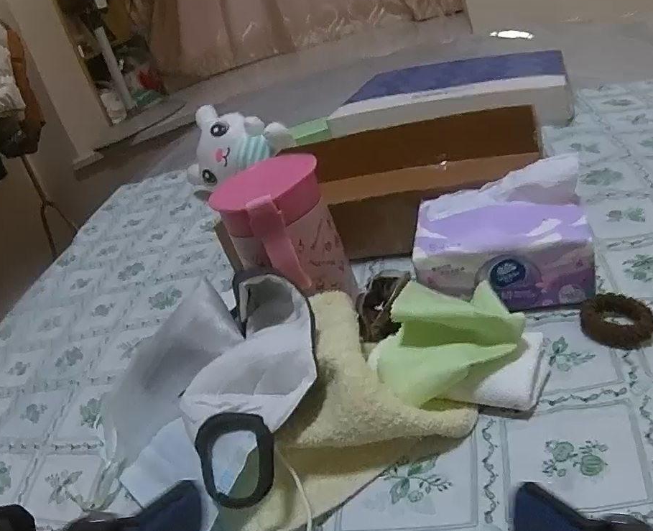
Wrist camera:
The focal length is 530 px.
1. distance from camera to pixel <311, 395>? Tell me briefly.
Judging by eye, pixel <311, 395> is 33.3 cm from the camera.
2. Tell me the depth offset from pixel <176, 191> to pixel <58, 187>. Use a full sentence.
The depth gap between pixel <176, 191> and the farther pixel <58, 187> is 91.2 cm.
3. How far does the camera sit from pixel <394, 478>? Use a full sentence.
Relative to the camera, pixel <394, 478> sits at a depth of 31.0 cm.
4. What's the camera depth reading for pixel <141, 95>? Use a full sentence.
The estimated depth of pixel <141, 95> from the camera is 218.0 cm.
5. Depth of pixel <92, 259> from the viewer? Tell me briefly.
The range from the camera to pixel <92, 259> is 81.3 cm.
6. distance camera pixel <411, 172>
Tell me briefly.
From the lens, pixel <411, 172> is about 68.4 cm away.
